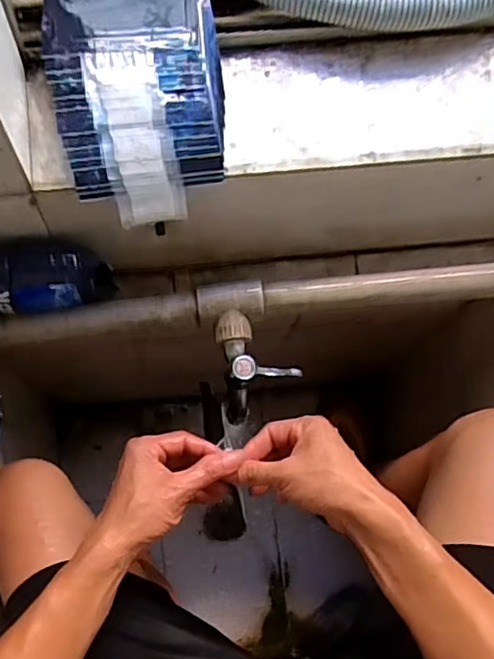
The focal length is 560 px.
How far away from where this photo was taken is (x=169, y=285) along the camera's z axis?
63.8 centimetres

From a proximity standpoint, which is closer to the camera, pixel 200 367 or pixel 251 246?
pixel 251 246

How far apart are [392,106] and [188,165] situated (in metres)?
0.17

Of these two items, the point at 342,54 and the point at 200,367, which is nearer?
the point at 342,54

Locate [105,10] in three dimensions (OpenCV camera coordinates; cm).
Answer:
(-11.6, -23.7, 50.6)

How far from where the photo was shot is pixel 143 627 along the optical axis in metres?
0.44

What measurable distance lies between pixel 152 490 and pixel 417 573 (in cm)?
20.1

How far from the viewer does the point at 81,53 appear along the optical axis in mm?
483

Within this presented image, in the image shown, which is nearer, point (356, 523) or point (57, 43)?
point (356, 523)

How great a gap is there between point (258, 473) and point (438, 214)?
0.32 meters

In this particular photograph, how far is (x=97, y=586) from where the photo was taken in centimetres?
37.4

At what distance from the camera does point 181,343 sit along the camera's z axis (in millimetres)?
783

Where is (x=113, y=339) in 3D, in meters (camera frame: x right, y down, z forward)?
(-0.168, 0.020, 0.694)

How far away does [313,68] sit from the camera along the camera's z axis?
0.54 metres

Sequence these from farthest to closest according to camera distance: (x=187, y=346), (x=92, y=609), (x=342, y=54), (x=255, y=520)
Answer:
(x=255, y=520) > (x=187, y=346) > (x=342, y=54) > (x=92, y=609)

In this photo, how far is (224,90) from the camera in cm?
52.2

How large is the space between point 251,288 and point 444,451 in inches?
9.88

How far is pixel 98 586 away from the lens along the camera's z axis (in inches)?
14.76

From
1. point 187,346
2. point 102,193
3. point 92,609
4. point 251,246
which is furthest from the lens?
point 187,346

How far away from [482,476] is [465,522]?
0.04m

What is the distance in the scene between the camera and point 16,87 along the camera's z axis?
49.0cm

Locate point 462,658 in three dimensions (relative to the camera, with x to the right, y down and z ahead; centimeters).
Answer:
(14.2, 21.7, 34.2)

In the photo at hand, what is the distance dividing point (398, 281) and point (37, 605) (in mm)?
427
